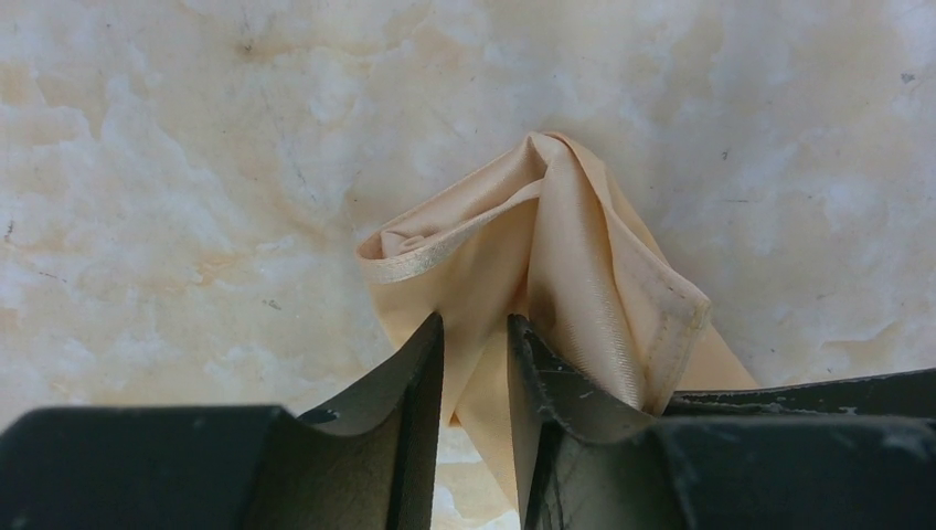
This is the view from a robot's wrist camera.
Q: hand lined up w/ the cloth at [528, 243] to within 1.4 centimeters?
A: no
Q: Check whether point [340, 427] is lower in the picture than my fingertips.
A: yes
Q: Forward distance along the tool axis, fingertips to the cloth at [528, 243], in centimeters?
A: 1.5 centimeters
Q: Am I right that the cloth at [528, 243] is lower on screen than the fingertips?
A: no
